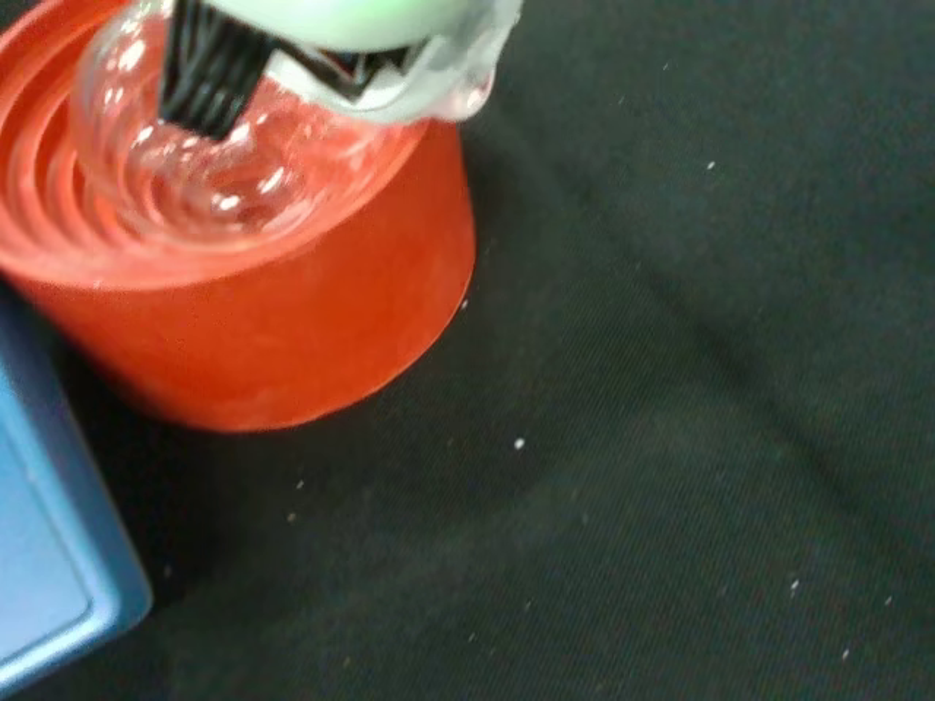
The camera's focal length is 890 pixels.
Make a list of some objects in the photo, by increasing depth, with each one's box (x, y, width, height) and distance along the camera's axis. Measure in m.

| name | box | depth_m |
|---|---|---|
| blue plastic box | [0, 285, 152, 413] | 0.135 |
| red plastic container | [0, 0, 475, 431] | 0.157 |
| clear plastic ball | [70, 0, 335, 248] | 0.167 |

